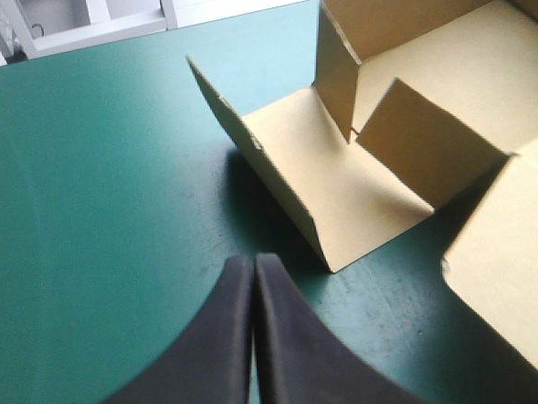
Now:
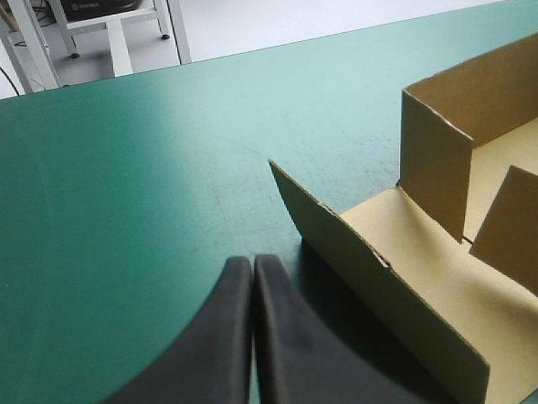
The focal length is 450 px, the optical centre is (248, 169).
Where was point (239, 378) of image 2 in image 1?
on the gripper
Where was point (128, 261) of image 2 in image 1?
[132, 286]
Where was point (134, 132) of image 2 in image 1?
[125, 119]
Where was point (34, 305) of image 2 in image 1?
[34, 342]
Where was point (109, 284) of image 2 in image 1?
[114, 315]
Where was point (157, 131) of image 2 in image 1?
[150, 117]
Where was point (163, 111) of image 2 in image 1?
[155, 91]
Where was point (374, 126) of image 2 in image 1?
hidden
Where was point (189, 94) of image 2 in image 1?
[182, 70]
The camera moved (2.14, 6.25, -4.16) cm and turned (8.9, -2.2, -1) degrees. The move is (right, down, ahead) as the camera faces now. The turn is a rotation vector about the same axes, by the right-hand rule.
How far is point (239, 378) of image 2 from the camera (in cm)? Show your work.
Same point in image 1: it moves with the camera, so can't triangulate
Depth by eye ≈ 6.6 cm
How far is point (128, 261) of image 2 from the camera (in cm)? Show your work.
Same point in image 1: (132, 286)
Lens distortion: small
Corrected for the turn = (132, 286) rotated by (-8.9, 2.2, 1) degrees = (142, 361)
Shift in y = 361 - 261 = 100 px
Pixels from centre = 361 - 169 = 192 px
Depth = (focal length × move down - pixels from centre × move ahead) / shift = (450 × 6.25 - 192 × (-4.16)) / 100 = (2812.5 - (-798.72)) / 100 = 3611.22 / 100 = 36.1 cm
